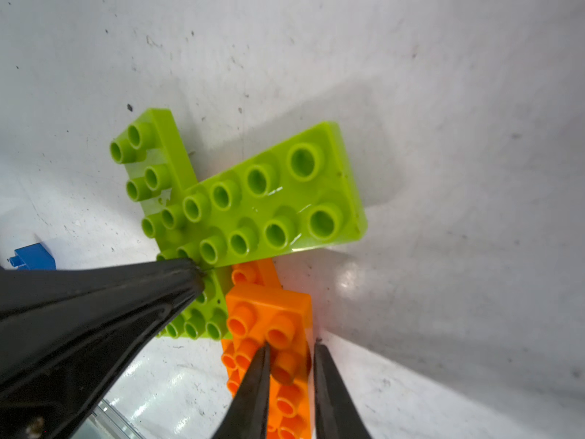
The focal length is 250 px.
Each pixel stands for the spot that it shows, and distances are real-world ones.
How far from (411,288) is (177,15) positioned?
0.13 m

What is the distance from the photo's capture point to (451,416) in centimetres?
9.0

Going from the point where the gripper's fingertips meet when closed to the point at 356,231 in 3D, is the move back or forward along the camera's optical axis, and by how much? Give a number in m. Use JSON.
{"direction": "back", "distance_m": 0.024}

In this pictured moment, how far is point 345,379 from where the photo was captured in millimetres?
109

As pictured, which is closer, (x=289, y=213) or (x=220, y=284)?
(x=289, y=213)

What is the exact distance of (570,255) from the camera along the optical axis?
63 millimetres

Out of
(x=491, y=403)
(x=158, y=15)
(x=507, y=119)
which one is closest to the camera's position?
(x=507, y=119)

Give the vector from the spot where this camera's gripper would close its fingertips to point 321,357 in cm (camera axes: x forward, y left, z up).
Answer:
(-1.0, -0.9, 0.6)

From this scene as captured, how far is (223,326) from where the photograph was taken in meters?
0.11

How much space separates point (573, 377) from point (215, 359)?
0.16m

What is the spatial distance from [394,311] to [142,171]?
4.59 inches

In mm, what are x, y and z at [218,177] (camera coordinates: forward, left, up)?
(87, 26, 14)

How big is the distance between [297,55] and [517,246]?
8.4 cm

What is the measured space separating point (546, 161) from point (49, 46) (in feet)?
0.80

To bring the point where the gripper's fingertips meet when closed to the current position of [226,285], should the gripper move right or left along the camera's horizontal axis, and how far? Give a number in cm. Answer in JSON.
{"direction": "left", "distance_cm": 2.9}

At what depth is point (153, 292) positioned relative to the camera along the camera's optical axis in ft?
0.28

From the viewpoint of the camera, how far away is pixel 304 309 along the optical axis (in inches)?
3.49

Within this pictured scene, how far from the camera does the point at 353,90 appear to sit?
7.6cm

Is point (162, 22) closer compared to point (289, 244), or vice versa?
point (289, 244)

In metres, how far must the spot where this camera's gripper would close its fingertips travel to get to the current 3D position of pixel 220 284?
0.04

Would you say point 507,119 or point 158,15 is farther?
point 158,15

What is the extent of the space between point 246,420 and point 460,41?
10.3 cm

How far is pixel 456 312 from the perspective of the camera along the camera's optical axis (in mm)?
80

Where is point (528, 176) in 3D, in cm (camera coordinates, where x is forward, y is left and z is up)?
(6.2, -6.0, 1.0)

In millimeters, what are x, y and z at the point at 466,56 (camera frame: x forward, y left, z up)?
(62, -44, 38)

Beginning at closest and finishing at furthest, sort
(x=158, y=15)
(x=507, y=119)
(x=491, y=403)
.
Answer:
(x=507, y=119), (x=491, y=403), (x=158, y=15)

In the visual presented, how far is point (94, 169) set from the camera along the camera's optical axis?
0.16 metres
